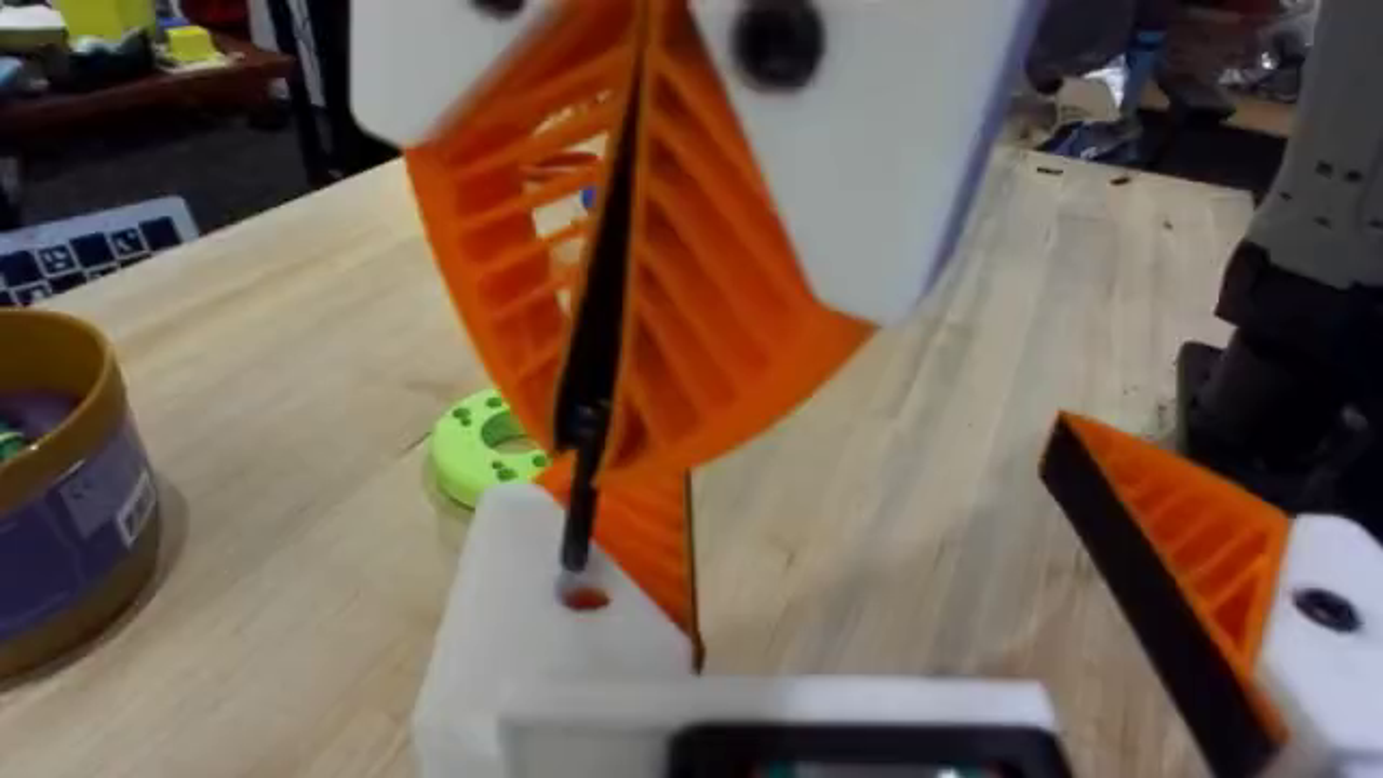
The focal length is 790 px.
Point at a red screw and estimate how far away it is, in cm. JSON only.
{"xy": [578, 593], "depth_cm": 11.1}
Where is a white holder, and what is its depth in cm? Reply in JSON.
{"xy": [530, 647], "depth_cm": 11.2}
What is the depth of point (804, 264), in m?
0.114
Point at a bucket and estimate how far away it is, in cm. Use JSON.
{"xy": [52, 519], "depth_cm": 28.4}
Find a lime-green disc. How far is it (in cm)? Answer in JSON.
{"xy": [487, 441], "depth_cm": 42.1}
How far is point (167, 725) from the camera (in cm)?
29.6
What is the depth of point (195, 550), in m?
0.364
